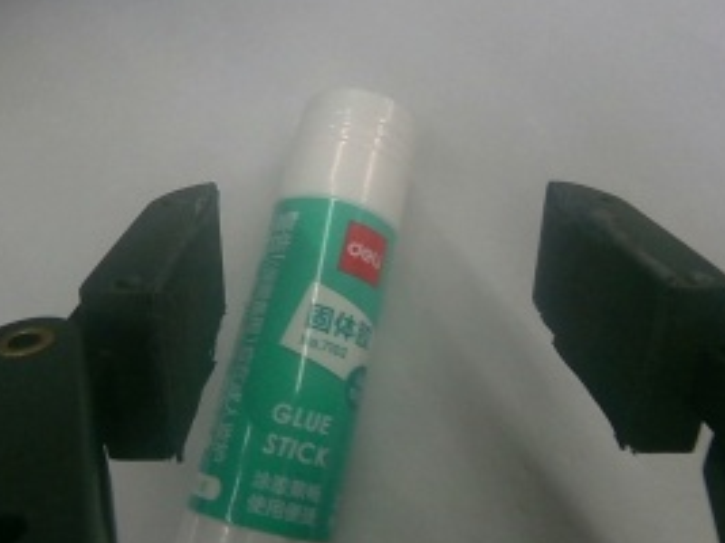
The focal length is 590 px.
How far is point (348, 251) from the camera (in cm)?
10.8
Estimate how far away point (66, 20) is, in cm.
16.6
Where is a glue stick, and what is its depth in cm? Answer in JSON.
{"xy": [264, 498], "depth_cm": 9.1}
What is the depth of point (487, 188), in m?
0.136
